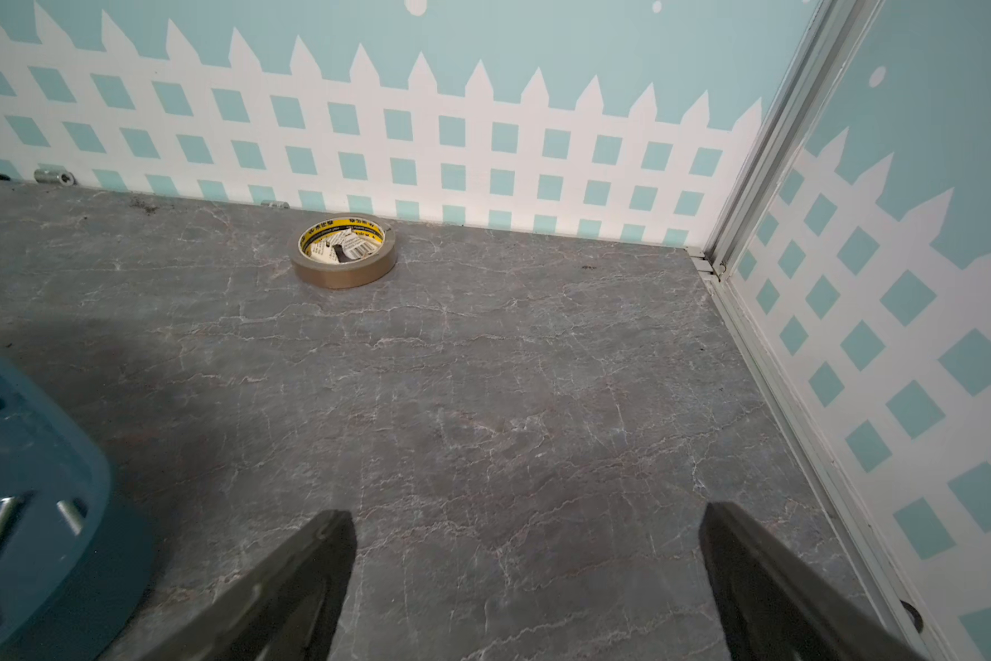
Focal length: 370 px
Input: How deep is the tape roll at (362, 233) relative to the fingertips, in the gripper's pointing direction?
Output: 34.2 centimeters
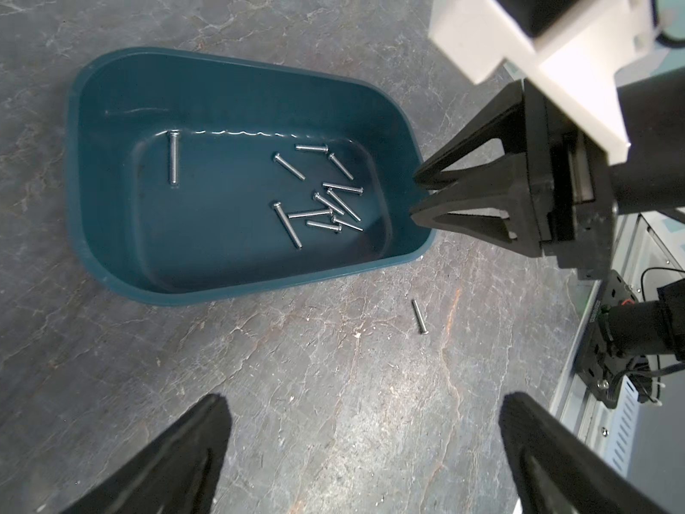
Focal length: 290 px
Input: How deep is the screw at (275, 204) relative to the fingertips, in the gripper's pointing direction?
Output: 18.0 centimeters
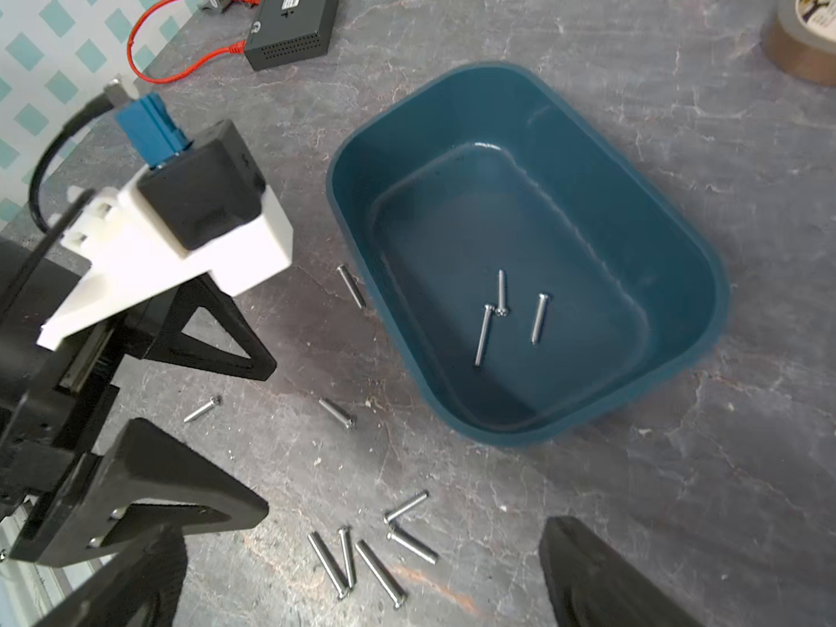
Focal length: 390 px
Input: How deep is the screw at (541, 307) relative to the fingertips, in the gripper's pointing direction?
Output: 19.1 centimeters
